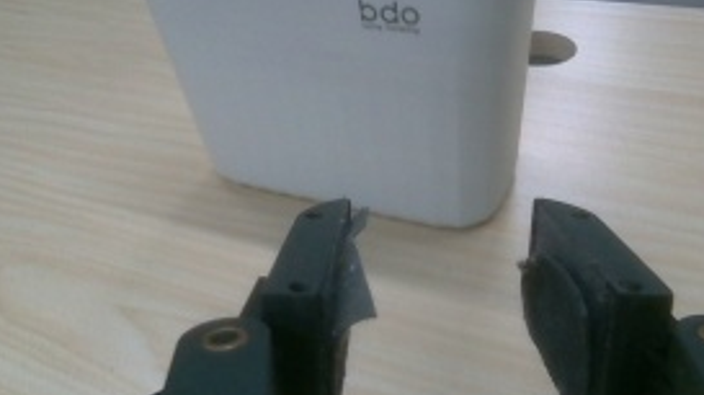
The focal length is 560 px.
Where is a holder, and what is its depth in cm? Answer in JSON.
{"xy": [346, 63], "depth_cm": 19.4}
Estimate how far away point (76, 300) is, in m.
0.226
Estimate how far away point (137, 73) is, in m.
0.367
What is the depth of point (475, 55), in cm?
18.0
